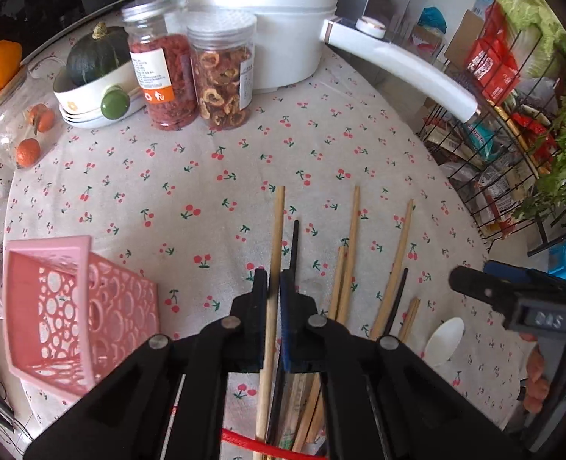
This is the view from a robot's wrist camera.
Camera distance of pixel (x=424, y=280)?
19.6 centimeters

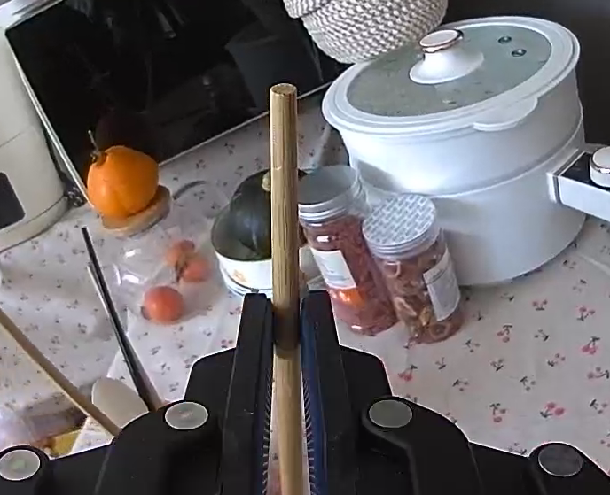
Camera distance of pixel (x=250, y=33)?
62.4 centimeters

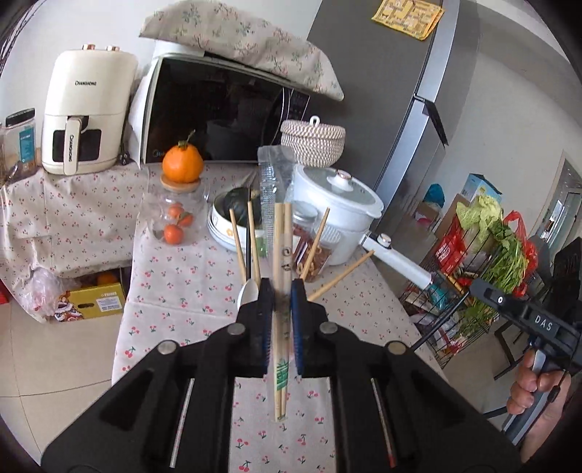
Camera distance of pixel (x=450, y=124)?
79.3 centimeters

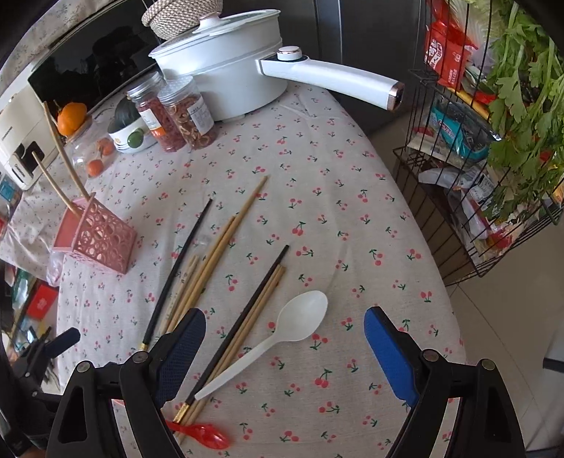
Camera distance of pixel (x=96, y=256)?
20.4 centimeters

